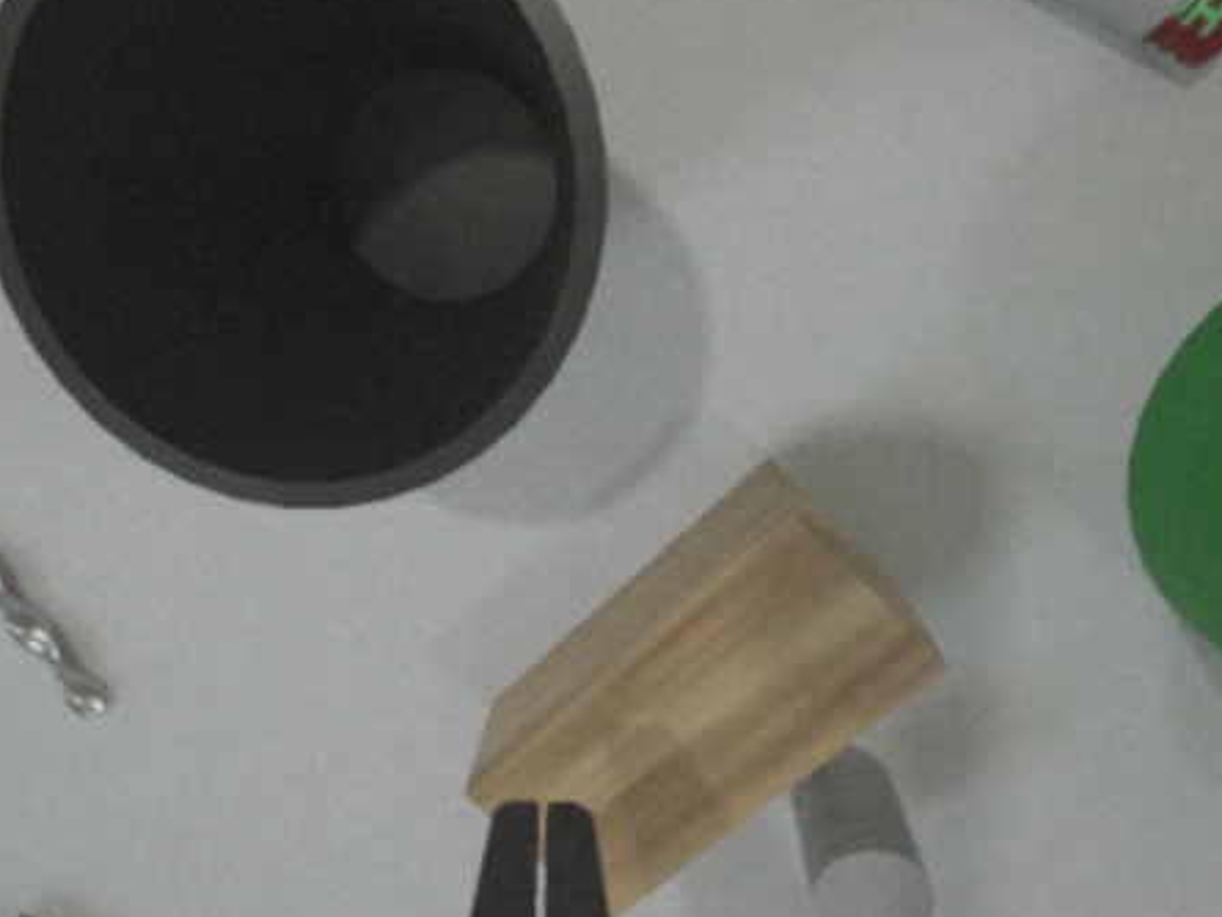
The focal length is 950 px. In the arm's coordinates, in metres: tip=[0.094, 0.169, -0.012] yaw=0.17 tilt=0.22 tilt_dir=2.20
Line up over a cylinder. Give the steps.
Cylinder: at (860, 855)
Spot straight below the gripper: (592, 535)
Offset right in the image ≈ 0.049 m
Offset up in the image ≈ -0.043 m
Image right, in the arm's axes = (cos(yaw), sin(yaw)) = (cos(0.17), sin(0.17)) = (0.986, 0.169)
Image up, in the arm's axes = (-sin(yaw), cos(yaw)) = (-0.169, 0.986)
Move = offset right · image right + offset up · image up = 0.049 · (0.986, 0.169) + (-0.043) · (-0.169, 0.986) = (0.056, -0.034) m
Target = tip + move = (0.094, 0.169) + (0.056, -0.034) = (0.150, 0.135) m
Length of the move = √(0.056² + (-0.034)²) = 0.066 m
Lined up before the move (within 0.02 m)? 0.066 ≥ 0.02, so no
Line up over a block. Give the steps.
Block: at (708, 684)
Spot straight below the gripper: (592, 535)
Offset right in the image ≈ 0.021 m
Offset up in the image ≈ -0.013 m
Image right, in the arm's axes = (cos(yaw), sin(yaw)) = (cos(0.17), sin(0.17)) = (0.986, 0.169)
Image up, in the arm's axes = (-sin(yaw), cos(yaw)) = (-0.169, 0.986)
Move = offset right · image right + offset up · image up = 0.021 · (0.986, 0.169) + (-0.013) · (-0.169, 0.986) = (0.023, -0.009) m
Target = tip + move = (0.094, 0.169) + (0.023, -0.009) = (0.117, 0.160) m
Length of the move = √(0.023² + (-0.009)²) = 0.025 m
Lined up before the move (within 0.02 m)? 0.025 ≥ 0.02, so no
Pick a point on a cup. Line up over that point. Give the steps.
Cup: at (290, 166)
Spot straight below the gripper: (592, 535)
Offset right in the image ≈ -0.051 m
Offset up in the image ≈ 0.069 m
Image right, in the arm's axes = (cos(yaw), sin(yaw)) = (cos(0.17), sin(0.17)) = (0.986, 0.169)
Image up, in the arm's axes = (-sin(yaw), cos(yaw)) = (-0.169, 0.986)
Move = offset right · image right + offset up · image up = -0.051 · (0.986, 0.169) + 0.069 · (-0.169, 0.986) = (-0.062, 0.059) m
Target = tip + move = (0.094, 0.169) + (-0.062, 0.059) = (0.032, 0.228) m
Length of the move = √((-0.062)² + 0.059²) = 0.086 m
Lined up before the move (within 0.02 m)? 0.086 ≥ 0.02, so no
